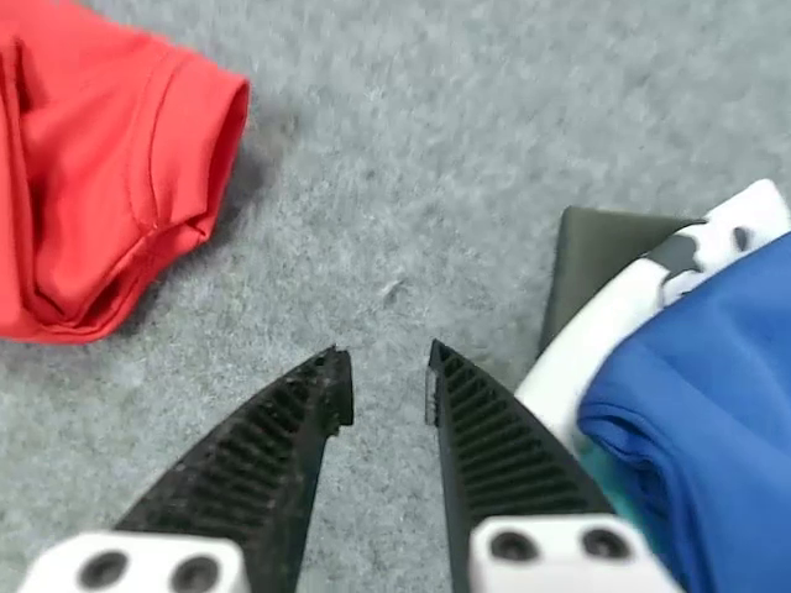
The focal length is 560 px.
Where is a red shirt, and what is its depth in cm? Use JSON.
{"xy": [121, 124], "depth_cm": 18.8}
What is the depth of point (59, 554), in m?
0.073
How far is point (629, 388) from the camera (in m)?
0.160
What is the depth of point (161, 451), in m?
0.201
